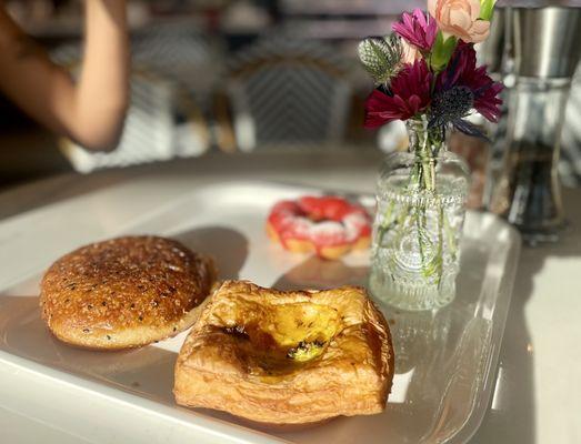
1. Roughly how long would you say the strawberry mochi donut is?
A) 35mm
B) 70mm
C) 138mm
B
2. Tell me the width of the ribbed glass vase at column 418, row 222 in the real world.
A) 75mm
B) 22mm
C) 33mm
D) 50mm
D
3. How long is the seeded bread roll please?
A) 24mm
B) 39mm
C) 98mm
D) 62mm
C
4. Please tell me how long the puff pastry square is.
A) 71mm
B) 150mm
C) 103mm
C
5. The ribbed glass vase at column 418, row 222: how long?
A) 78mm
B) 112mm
B
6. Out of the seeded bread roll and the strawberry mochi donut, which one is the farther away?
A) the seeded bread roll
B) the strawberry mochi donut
B
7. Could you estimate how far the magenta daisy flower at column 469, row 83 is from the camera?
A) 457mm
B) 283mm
A
